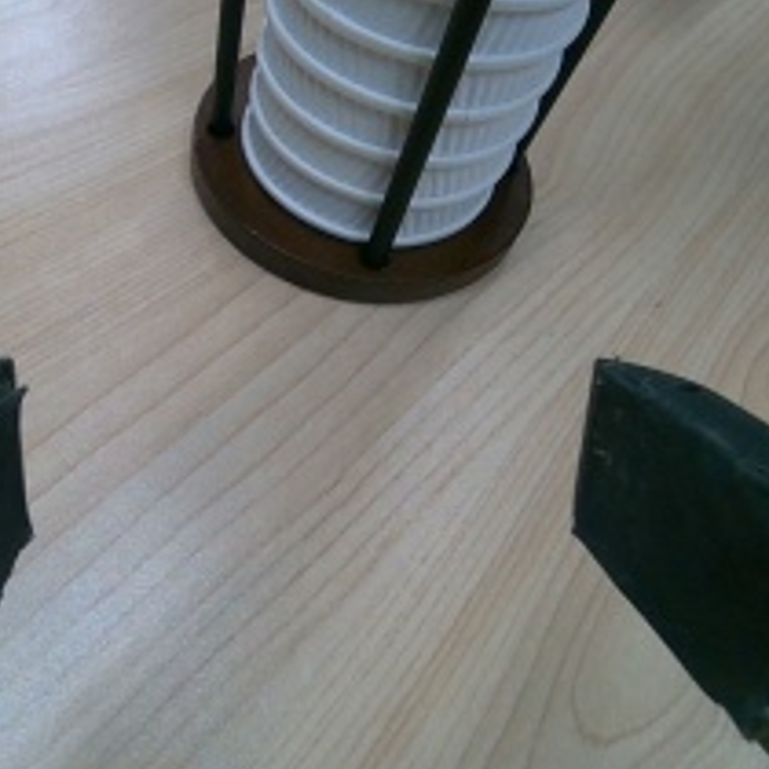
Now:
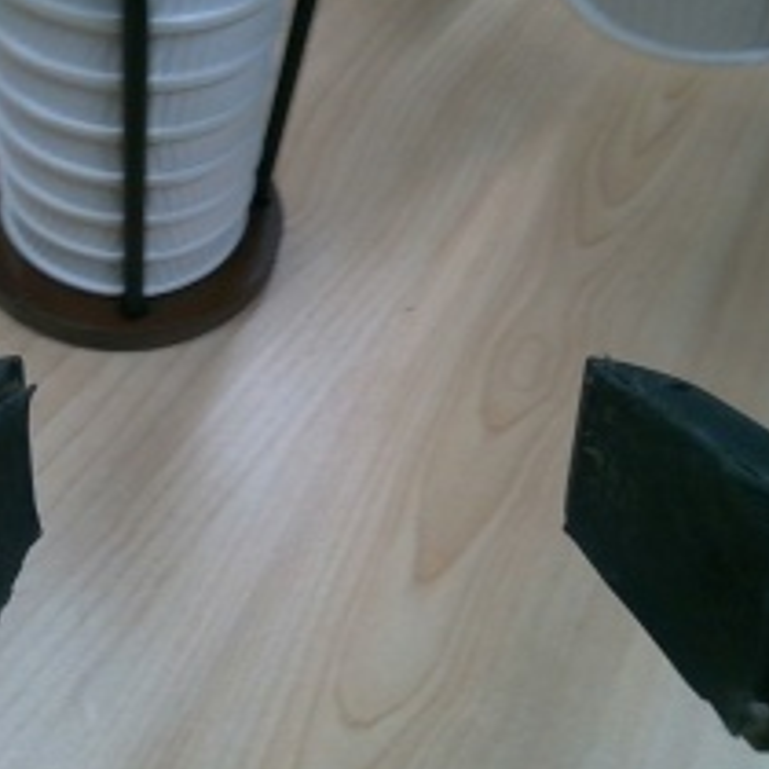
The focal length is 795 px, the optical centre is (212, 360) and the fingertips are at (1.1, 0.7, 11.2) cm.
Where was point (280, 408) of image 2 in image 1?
[515, 386]
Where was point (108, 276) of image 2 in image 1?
[354, 219]
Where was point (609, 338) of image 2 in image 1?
out of view
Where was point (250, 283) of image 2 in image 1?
[492, 251]
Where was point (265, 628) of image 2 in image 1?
[495, 615]
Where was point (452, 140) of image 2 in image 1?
[707, 135]
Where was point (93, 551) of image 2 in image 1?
[313, 503]
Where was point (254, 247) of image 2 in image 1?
[499, 213]
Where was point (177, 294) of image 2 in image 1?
[422, 249]
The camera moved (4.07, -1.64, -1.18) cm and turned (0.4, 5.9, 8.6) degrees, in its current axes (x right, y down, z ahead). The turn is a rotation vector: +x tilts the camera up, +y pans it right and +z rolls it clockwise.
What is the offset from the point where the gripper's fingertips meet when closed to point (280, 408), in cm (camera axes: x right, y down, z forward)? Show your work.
Match in image 1: (515, 386)
Lens distortion: small
Without the rotation = (515, 386) rotated by (-0.4, -5.9, -8.6) degrees = (426, 352)
Disparity in x = 426 - 280 = 146 px
Pixels from centre = 426 - 212 = 214 px
Depth = (focal length * move right - pixels from centre * move ahead) / disparity = (795 * 4.07 - 214 * (-1.18)) / 146 = (3235.65 - (-252.52)) / 146 = 3488.17 / 146 = 23.9 cm
Right of the camera = (x - centre x) * depth / focal length = (280 - 212) * 23.9 / 795 = 2.0 cm
Down from the camera = (y - centre y) * depth / focal length = (408 - 360) * 23.9 / 795 = 1.4 cm
From the fingertips = (right, down, depth) - fingertips = (2.0, 1.4, 23.9) - (1.1, 0.7, 11.2) = (0.9, 0.7, 12.7) cm
Between the fingers? no
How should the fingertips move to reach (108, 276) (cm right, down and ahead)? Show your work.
Match in image 1: (354, 219)
Lens distortion: small
Without the rotation = (354, 219) rotated by (-0.4, -5.9, -8.6) degrees = (249, 213)
Disparity in x = 249 - 108 = 141 px
Pixels from centre = 249 - 212 = 37 px
Depth = (focal length * move right - pixels from centre * move ahead) / disparity = (795 * 4.07 - 37 * (-1.18)) / 141 = (3235.65 - (-43.66)) / 141 = 3279.31 / 141 = 23.3 cm
Right of the camera = (x - centre x) * depth / focal length = (108 - 212) * 23.3 / 795 = -3.0 cm
Down from the camera = (y - centre y) * depth / focal length = (276 - 360) * 23.3 / 795 = -2.5 cm
From the fingertips = (right, down, depth) - fingertips = (-3.0, -2.5, 23.3) - (1.1, 0.7, 11.2) = (-4.1, -3.2, 12.1) cm
Between the fingers? no
